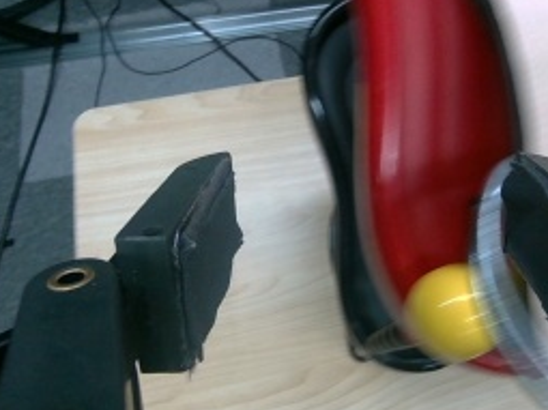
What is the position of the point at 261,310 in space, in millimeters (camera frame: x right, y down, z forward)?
(-12, 110, 496)

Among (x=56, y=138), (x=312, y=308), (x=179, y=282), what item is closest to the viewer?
(x=179, y=282)

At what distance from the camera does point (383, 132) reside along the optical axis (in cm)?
16.5

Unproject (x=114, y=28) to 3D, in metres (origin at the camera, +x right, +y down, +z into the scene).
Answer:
(-0.463, -0.521, 1.436)

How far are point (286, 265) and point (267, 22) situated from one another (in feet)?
3.555

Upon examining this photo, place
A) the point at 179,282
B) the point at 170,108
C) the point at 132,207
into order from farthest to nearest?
the point at 170,108
the point at 132,207
the point at 179,282

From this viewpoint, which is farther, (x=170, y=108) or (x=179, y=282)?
(x=170, y=108)

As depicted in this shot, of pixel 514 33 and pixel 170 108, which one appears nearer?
pixel 514 33

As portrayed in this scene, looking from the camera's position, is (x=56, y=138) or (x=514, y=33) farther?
(x=56, y=138)

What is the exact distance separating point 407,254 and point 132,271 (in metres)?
0.119

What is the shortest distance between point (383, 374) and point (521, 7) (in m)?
0.396

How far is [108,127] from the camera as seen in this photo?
0.585 metres

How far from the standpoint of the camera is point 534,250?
3.51 inches

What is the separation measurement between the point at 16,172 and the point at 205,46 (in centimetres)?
61.2

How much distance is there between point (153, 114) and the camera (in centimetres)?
58.7

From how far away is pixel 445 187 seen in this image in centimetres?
16.9

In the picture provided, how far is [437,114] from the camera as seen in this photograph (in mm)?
165

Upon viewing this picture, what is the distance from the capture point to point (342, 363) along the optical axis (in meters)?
0.470

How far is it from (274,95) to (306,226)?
6.90 inches

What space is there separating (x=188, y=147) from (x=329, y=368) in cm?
29.8

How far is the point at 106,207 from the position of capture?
0.551m

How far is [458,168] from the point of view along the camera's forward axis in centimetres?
16.8

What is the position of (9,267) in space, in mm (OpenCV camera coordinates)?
(-638, 151, 1237)
